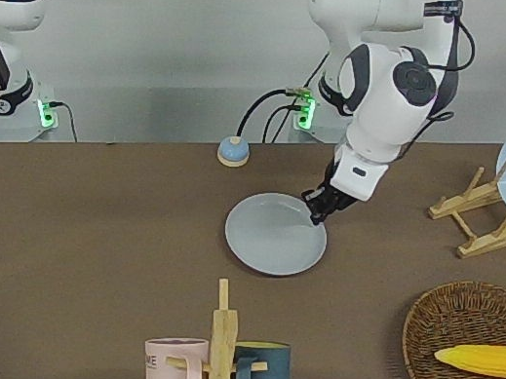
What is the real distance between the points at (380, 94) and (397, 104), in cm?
3.1
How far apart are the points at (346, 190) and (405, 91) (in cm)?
17.0
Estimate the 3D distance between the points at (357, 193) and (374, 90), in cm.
15.4
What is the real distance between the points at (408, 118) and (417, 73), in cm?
6.3
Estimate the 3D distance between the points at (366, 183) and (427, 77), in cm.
17.3
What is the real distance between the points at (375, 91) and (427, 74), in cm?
7.1
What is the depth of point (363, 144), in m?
0.906
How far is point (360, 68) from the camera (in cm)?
89.2
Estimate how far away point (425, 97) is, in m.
0.826
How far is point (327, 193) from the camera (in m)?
1.018
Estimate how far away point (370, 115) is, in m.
0.869
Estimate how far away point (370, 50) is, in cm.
89.9
